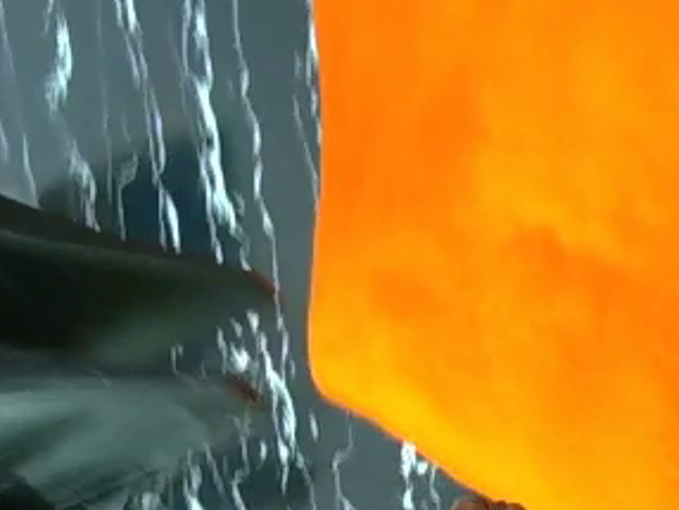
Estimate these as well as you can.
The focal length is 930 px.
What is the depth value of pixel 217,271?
About 24.9 centimetres from the camera.
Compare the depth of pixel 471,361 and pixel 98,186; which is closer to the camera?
The nearer one is pixel 471,361.
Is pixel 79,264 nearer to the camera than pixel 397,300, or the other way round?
That's pixel 79,264.
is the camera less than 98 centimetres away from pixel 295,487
yes
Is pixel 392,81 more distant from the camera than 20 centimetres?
yes
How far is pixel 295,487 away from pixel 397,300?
Estimated: 19.0 centimetres.
